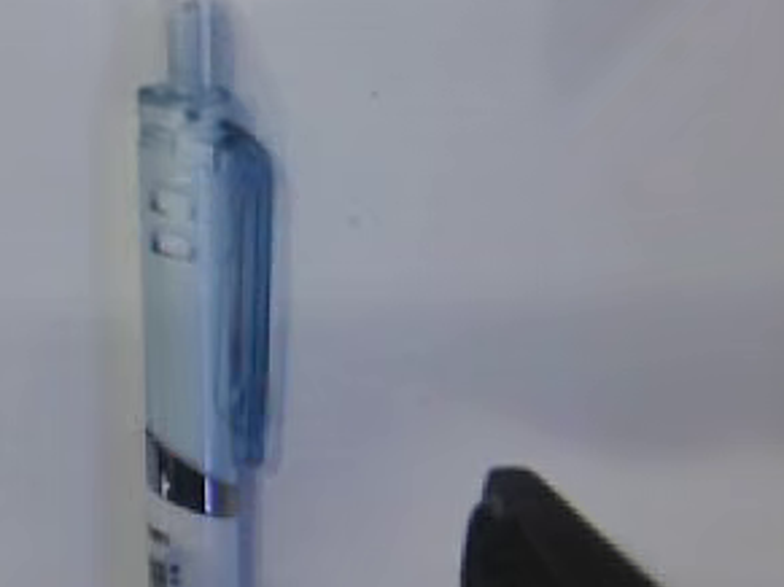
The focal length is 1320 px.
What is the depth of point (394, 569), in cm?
17.3
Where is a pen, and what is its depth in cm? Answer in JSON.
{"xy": [203, 162], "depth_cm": 15.1}
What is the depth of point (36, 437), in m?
0.169
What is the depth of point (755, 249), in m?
0.162
